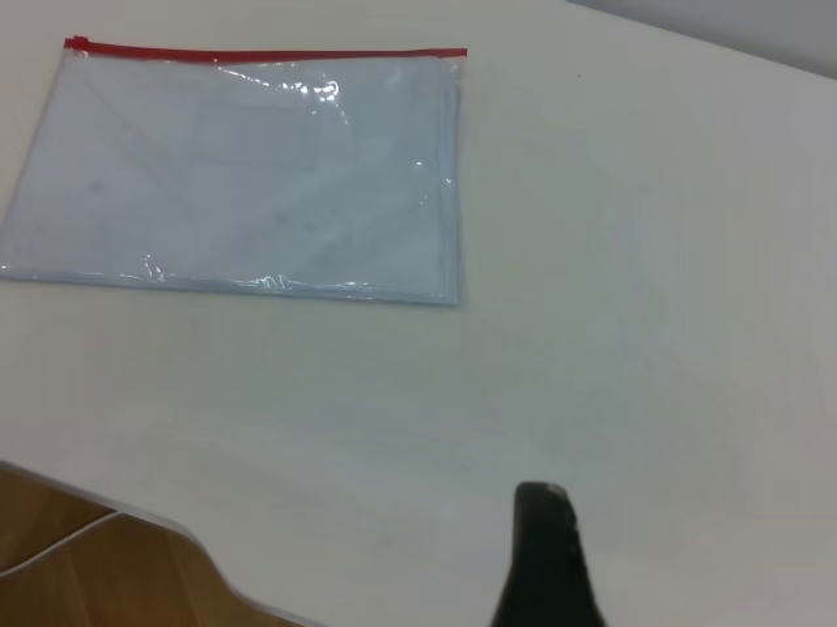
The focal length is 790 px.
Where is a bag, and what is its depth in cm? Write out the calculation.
Pixel: (259, 173)
Edge pixels: (27, 162), (455, 176)
Span in pixels = √((455 - 27)² + (176 - 162)²) = 428 px
Physical span ≈ 31.1 cm
Depth = focal length × physical span / span in pixels = 790 × 31.1 / 428 = 57.4 cm
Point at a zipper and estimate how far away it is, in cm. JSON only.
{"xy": [80, 45], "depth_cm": 64.2}
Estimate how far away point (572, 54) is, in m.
0.681
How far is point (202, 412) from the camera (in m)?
0.492
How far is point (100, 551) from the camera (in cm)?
116.2
